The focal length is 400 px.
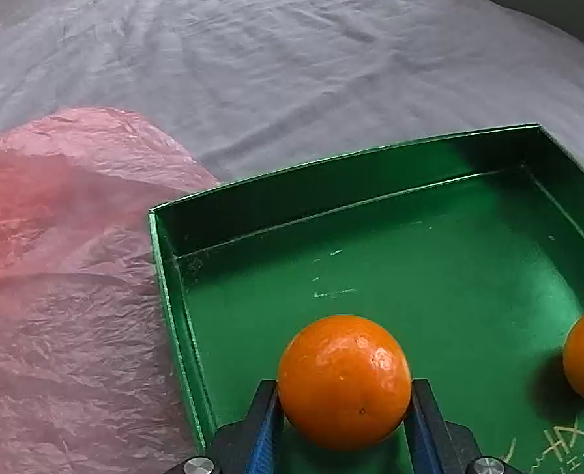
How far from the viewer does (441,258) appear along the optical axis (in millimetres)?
177

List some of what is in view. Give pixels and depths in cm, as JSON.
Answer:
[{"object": "pink plastic sheet", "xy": [14, 337], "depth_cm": 15.2}, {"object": "green tray", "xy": [338, 174], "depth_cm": 18.6}, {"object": "purple bedspread", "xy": [274, 45], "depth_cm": 34.4}]

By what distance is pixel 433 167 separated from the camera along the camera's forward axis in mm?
201

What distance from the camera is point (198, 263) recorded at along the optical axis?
0.593 feet

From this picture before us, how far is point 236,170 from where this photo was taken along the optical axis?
0.733ft

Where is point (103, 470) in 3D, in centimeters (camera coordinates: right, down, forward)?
(-7.2, 8.1, 11.6)

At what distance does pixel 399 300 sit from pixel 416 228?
44 millimetres

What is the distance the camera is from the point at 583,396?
4.60 inches

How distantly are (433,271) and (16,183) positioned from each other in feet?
0.791

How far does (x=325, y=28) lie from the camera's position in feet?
1.203

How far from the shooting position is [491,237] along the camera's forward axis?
0.602 feet

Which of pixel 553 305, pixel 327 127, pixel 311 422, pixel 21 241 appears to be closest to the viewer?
pixel 311 422

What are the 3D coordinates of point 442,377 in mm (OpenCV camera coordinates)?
(57, 54, 140)

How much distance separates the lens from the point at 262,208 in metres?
0.183

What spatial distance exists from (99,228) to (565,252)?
9.53 inches

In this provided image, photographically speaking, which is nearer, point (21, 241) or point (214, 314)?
point (214, 314)

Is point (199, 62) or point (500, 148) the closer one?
point (500, 148)
